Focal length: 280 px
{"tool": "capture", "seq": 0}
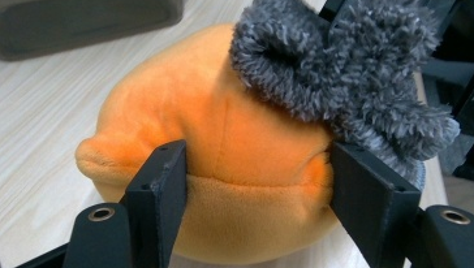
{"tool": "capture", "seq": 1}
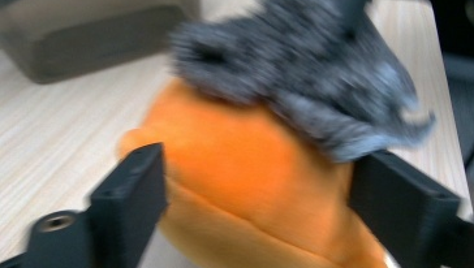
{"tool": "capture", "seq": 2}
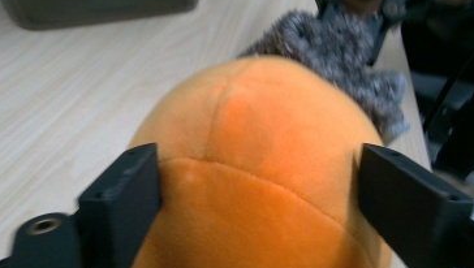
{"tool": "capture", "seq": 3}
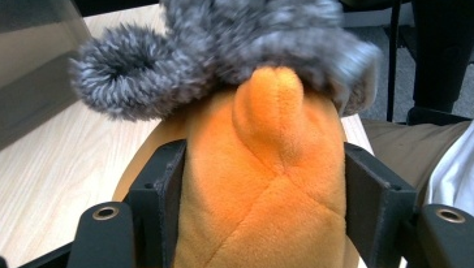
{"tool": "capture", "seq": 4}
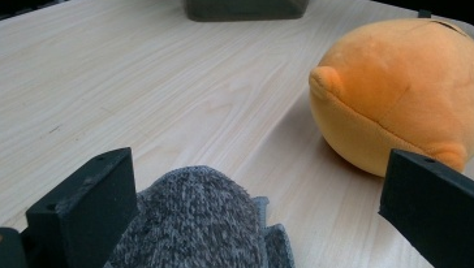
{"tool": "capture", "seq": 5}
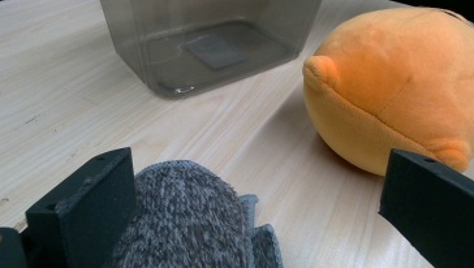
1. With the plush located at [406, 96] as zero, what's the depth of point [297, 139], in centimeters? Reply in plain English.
The difference in camera distance, point [297, 139] minus the plush located at [406, 96], is 8.2 cm.
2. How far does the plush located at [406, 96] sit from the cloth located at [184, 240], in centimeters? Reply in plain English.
Measured point to point, the cloth located at [184, 240] and the plush located at [406, 96] are 14.2 cm apart.
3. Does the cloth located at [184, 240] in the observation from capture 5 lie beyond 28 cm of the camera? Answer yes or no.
no
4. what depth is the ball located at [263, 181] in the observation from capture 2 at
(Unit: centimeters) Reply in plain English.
Seen from the camera, the ball located at [263, 181] in the observation from capture 2 lies at a depth of 8.6 cm.
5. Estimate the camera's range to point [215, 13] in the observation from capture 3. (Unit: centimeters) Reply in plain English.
The range from the camera to point [215, 13] in the observation from capture 3 is 7.9 cm.
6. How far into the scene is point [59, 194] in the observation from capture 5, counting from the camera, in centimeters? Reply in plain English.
Seen from the camera, point [59, 194] in the observation from capture 5 lies at a depth of 6.5 cm.
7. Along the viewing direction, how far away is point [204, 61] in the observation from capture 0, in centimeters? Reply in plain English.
The range from the camera to point [204, 61] in the observation from capture 0 is 9.5 cm.
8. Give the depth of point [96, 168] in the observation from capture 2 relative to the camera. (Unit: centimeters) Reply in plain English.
From the look of it, point [96, 168] in the observation from capture 2 is 18.9 cm from the camera.
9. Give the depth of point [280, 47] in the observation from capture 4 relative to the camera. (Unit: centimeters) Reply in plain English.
The picture puts point [280, 47] in the observation from capture 4 at a depth of 39.0 cm.
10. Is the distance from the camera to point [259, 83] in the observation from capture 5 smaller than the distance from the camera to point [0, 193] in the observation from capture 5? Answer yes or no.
no
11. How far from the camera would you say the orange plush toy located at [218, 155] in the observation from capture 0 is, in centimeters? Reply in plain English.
The z-distance from the camera to the orange plush toy located at [218, 155] in the observation from capture 0 is 8.6 cm.
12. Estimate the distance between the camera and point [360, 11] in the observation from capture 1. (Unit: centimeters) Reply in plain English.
The camera sees point [360, 11] in the observation from capture 1 at a depth of 10.2 cm.
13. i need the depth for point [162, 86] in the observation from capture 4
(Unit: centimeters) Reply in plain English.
From the look of it, point [162, 86] in the observation from capture 4 is 30.5 cm from the camera.
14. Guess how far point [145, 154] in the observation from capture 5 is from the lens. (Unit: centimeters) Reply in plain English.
The distance from the camera to point [145, 154] in the observation from capture 5 is 21.5 cm.
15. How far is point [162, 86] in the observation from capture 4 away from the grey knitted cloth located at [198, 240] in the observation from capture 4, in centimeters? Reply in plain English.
The estimated distance from the grey knitted cloth located at [198, 240] in the observation from capture 4 to point [162, 86] in the observation from capture 4 is 20.8 cm.
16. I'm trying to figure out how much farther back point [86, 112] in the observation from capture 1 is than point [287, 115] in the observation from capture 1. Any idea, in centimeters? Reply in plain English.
The additional distance from the camera to point [86, 112] in the observation from capture 1, beyond point [287, 115] in the observation from capture 1, is 17.4 cm.
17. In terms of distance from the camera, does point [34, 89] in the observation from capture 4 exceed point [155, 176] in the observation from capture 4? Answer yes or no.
yes
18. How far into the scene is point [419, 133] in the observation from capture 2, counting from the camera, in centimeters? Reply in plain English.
Point [419, 133] in the observation from capture 2 has a depth from the camera of 25.7 cm.
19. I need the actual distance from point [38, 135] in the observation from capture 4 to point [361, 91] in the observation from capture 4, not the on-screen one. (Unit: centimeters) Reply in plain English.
The vector from point [38, 135] in the observation from capture 4 to point [361, 91] in the observation from capture 4 has a length of 25.9 cm.
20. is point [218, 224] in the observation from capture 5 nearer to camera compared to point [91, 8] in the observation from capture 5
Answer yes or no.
yes
